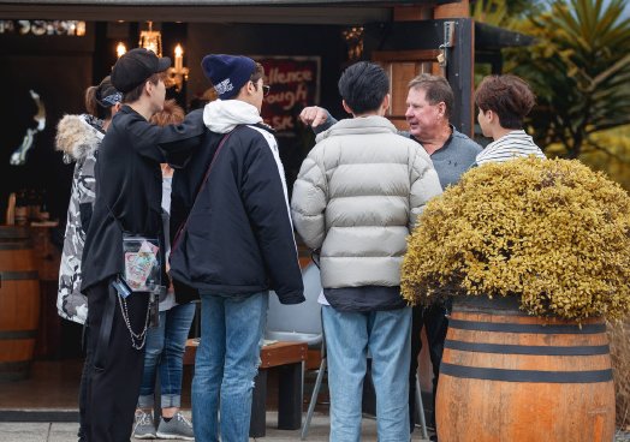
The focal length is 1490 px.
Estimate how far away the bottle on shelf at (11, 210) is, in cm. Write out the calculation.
Opposite edges: (11, 192), (10, 225)
Real size ≈ 26.7 cm
Size in the image = √((11 - 10)² + (225 - 192)²) = 33 px
Distance from the camera = focal length · real size / size in the image = 1490 · 26.7 / 33 = 1205.5 cm
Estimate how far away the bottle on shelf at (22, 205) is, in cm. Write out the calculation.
Opposite edges: (23, 188), (21, 225)
Real size ≈ 29.5 cm
Size in the image = √((23 - 21)² + (225 - 188)²) = 37 px
Distance from the camera = focal length · real size / size in the image = 1490 · 29.5 / 37 = 1188.0 cm
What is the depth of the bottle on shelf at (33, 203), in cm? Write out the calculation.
Opposite edges: (34, 189), (34, 221)
Real size ≈ 25.8 cm
Size in the image = 221 - 189 = 32 px
Distance from the camera = focal length · real size / size in the image = 1490 · 25.8 / 32 = 1201.3 cm
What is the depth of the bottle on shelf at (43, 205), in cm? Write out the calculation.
Opposite edges: (44, 188), (44, 221)
Real size ≈ 28.2 cm
Size in the image = 221 - 188 = 33 px
Distance from the camera = focal length · real size / size in the image = 1490 · 28.2 / 33 = 1273.3 cm
